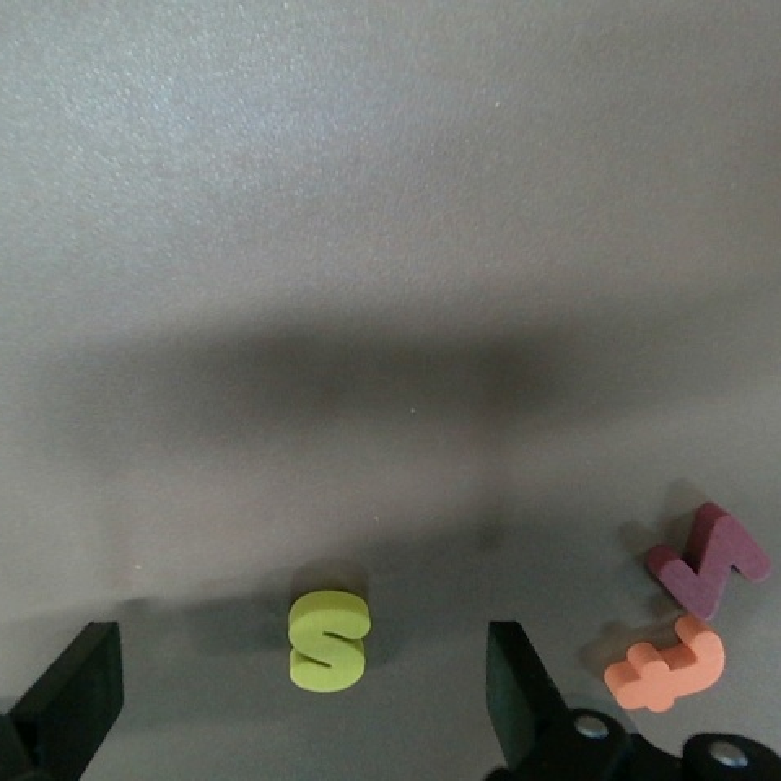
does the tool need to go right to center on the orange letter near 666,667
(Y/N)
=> Y
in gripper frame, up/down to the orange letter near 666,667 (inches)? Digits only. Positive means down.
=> +0.4
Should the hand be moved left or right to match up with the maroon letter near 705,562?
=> right
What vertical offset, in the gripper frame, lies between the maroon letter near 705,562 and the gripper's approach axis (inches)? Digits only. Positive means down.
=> -0.8
